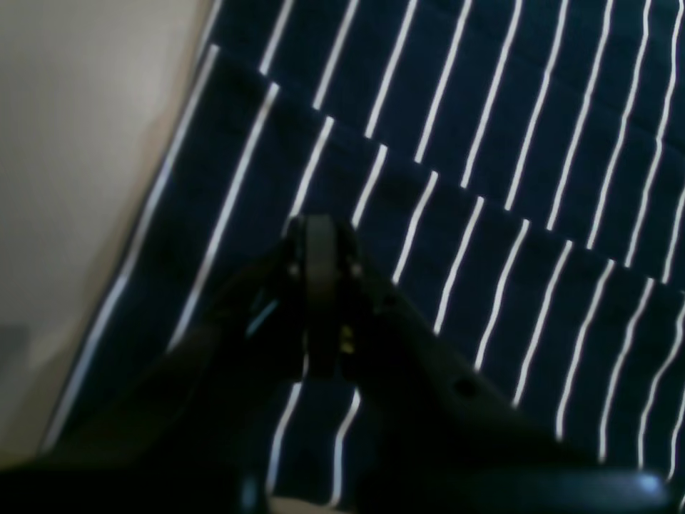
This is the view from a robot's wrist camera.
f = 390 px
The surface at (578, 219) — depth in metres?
Around 0.210 m

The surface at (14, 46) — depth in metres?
Around 0.138 m

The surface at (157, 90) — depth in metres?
Around 0.151 m

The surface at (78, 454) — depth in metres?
Around 0.047 m

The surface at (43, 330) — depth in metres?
Around 0.136 m

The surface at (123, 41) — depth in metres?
Around 0.148 m

